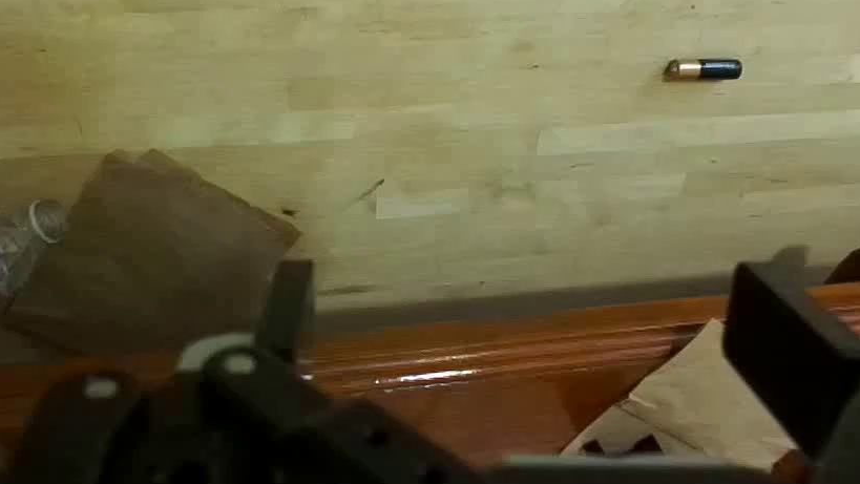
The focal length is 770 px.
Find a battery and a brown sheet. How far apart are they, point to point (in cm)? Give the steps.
Battery: at (704, 69), depth ≈ 53.2 cm
Brown sheet: at (159, 248), depth ≈ 52.4 cm
Gap in the image plane ≈ 39.3 cm
Depth gap = 53.2 - 52.4 = 0.8 cm
Distance = √(gap in the image plane² + depth gap²) = √(39.3² + 0.8²) = 39.3 cm
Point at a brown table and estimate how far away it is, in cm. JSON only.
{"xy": [472, 383], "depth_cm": 47.2}
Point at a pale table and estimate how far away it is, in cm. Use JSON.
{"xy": [430, 37], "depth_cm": 49.0}
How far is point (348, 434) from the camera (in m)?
0.091
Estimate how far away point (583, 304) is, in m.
0.660
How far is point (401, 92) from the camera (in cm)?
51.0
